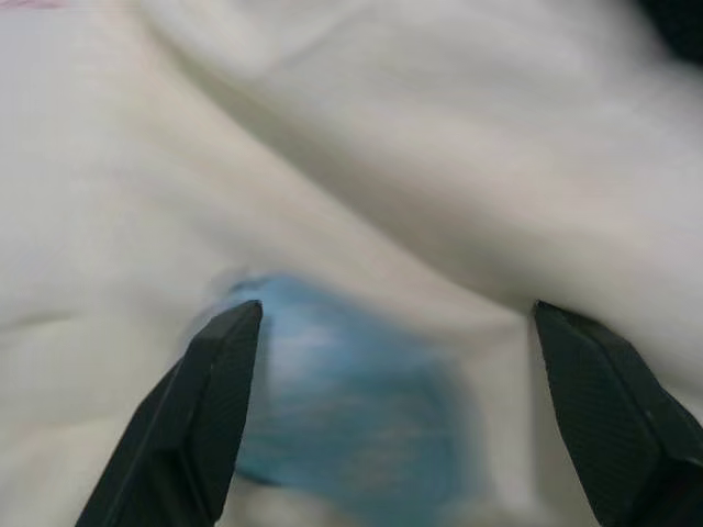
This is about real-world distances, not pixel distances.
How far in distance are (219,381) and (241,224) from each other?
1.86 inches

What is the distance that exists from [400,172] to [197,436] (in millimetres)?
66

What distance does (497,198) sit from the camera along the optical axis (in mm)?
95

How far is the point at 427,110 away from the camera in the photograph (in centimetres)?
9.8

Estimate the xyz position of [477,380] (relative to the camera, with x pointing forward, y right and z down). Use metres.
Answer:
(0.105, 0.030, 0.030)

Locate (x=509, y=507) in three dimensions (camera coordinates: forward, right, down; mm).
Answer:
(99, 35, 56)

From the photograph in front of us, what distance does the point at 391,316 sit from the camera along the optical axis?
0.350ft

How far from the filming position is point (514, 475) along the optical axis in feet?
0.33

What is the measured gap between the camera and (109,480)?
63mm

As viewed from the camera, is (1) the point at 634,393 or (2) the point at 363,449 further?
(2) the point at 363,449

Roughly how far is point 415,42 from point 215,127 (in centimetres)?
6.2

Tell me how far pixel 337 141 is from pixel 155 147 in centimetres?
5.8

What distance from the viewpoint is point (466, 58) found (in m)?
0.10

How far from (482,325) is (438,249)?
21 millimetres

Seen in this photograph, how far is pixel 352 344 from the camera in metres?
0.11

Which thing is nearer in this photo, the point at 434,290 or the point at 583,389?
the point at 583,389

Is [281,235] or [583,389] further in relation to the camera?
[281,235]

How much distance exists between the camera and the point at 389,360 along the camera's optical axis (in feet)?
0.35

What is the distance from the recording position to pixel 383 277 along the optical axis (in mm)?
108

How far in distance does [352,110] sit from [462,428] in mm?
79

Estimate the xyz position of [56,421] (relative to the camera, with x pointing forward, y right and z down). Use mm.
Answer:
(109, -72, 41)
